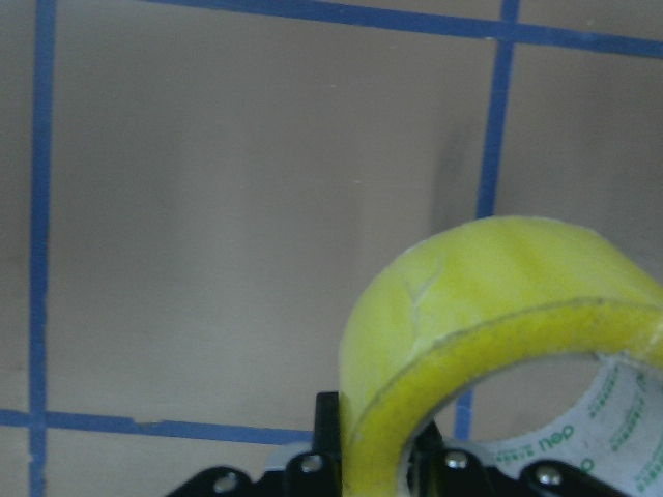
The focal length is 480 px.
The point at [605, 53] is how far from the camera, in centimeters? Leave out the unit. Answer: 23.8
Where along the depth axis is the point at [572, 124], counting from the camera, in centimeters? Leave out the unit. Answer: 24.3
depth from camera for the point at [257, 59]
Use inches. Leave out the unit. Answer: 9.6
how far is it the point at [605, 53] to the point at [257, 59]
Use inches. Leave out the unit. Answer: 6.8
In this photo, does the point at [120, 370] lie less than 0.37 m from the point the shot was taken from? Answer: Yes
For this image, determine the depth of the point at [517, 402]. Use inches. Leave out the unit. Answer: 10.4
